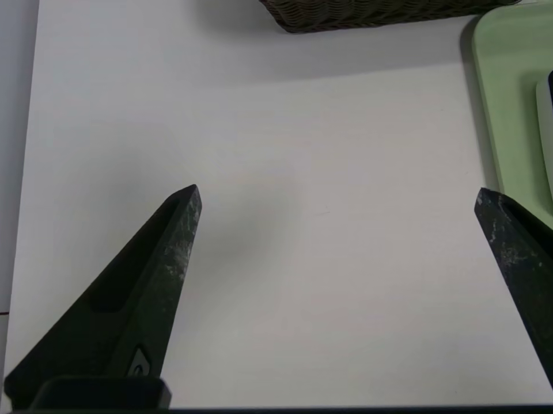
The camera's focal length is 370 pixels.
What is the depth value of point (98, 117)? roughly 373 mm
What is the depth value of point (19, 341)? roughly 334 mm
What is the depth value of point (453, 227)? roughly 293 mm
